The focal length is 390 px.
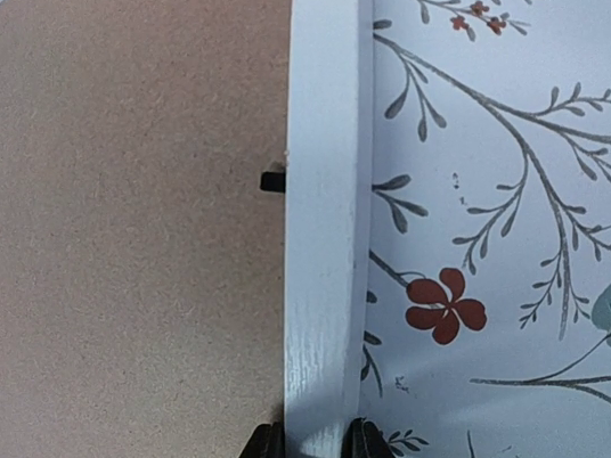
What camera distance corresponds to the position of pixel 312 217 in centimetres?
8.2

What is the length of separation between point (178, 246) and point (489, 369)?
0.286ft

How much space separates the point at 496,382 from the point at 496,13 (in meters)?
0.088

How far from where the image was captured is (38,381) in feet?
0.461

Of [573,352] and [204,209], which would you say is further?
[204,209]

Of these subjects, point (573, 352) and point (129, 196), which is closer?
point (573, 352)

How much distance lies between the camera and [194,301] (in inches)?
4.09

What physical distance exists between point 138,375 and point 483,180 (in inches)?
4.63

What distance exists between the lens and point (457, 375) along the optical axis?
0.085m

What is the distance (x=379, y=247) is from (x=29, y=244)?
0.445 ft

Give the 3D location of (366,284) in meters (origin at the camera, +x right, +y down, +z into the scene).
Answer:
(0.014, 0.013, 0.091)

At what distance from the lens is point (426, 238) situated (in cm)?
8.5

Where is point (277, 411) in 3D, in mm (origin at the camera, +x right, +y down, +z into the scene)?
(-8, 50, 99)

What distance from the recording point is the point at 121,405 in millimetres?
121

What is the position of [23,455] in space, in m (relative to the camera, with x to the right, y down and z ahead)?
(-0.171, 0.134, 0.163)

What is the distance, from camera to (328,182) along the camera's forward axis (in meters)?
0.081

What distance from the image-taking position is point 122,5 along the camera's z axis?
0.106 meters

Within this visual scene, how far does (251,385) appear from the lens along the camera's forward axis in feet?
0.329

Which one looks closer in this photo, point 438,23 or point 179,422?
point 438,23

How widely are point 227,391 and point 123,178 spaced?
70 mm

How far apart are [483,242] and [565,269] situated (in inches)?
0.82
